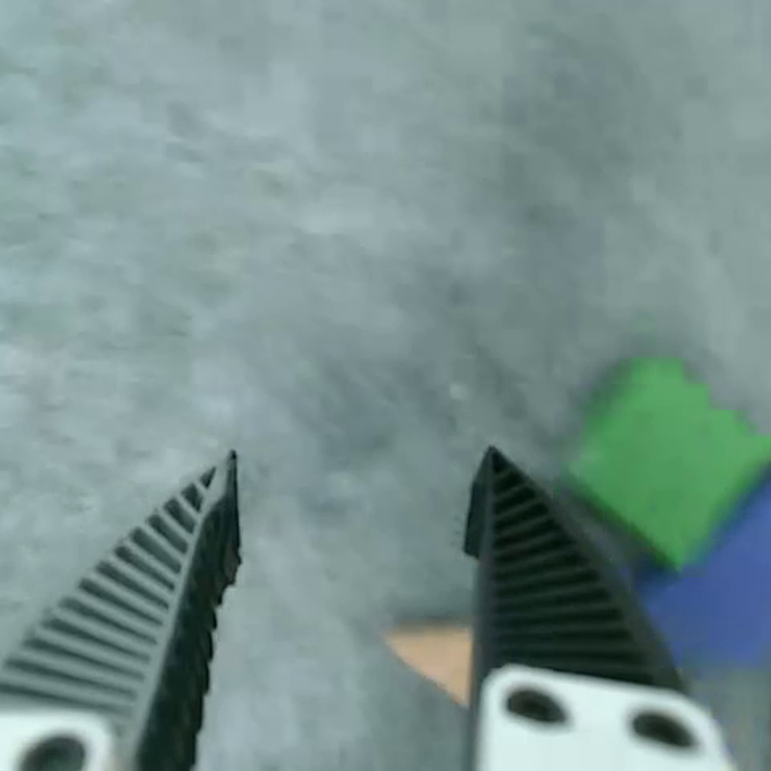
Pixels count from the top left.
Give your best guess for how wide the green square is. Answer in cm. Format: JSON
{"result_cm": 3.6}
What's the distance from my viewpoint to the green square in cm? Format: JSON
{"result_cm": 15.9}
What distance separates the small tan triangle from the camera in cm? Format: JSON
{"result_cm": 16.2}
